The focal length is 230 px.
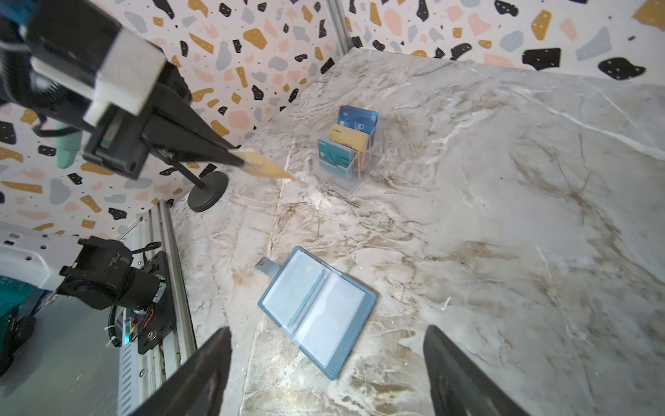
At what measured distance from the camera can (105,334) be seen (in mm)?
461

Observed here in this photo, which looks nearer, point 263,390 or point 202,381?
point 202,381

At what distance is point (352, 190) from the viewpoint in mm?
412

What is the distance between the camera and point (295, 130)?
0.597 meters

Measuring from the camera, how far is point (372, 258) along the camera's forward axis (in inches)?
12.97

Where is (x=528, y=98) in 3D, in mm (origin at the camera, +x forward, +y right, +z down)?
(370, 320, -161)

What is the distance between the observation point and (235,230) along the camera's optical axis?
479 mm

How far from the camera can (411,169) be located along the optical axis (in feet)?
1.264

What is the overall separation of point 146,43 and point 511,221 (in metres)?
0.374

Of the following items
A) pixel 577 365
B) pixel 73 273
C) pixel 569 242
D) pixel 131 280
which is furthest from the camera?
pixel 131 280

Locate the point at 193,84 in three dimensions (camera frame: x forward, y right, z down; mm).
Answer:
(601, -346, -295)

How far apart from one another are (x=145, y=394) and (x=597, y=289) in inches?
22.99

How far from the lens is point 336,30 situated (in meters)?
0.717

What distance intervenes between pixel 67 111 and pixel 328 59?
2.381 feet

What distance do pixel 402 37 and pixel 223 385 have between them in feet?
2.360

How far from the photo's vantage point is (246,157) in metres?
0.227

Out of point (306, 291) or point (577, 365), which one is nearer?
point (577, 365)

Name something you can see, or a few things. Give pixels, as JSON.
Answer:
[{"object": "gold card", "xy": [266, 167]}]
